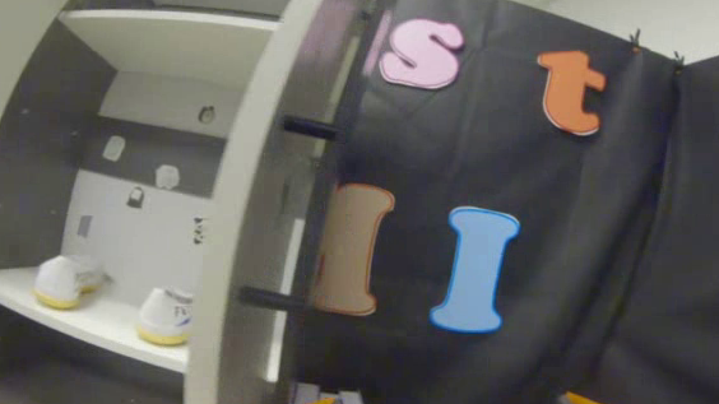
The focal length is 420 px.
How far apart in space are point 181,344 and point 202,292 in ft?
1.25

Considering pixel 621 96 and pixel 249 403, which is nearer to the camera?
pixel 249 403

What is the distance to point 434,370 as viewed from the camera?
86.0cm

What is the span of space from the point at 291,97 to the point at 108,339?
0.43 metres

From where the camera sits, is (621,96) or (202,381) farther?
(621,96)

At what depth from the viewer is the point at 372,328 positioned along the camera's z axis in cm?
86.8

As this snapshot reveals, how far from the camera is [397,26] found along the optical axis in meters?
0.96

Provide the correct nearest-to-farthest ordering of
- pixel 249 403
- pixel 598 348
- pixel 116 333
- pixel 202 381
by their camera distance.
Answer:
pixel 202 381 → pixel 249 403 → pixel 116 333 → pixel 598 348

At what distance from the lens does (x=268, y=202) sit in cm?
22.1

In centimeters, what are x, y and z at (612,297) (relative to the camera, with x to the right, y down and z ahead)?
(61.9, 26.6, 84.5)

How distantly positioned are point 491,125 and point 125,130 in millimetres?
796

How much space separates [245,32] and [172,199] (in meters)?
0.38

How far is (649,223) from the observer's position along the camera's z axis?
33.26 inches

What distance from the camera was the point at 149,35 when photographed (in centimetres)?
53.3

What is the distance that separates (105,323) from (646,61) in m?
1.40

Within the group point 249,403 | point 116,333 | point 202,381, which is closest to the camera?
point 202,381

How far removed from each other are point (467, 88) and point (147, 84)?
715mm

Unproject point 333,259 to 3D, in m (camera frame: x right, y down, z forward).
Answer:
(-0.058, 0.137, 0.865)

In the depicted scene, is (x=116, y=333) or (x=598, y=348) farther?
(x=598, y=348)

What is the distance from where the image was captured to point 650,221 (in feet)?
2.77

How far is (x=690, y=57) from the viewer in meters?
0.88

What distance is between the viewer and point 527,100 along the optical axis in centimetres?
91.0

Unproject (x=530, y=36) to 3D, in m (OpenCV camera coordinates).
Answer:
(0.426, -0.513, 0.937)
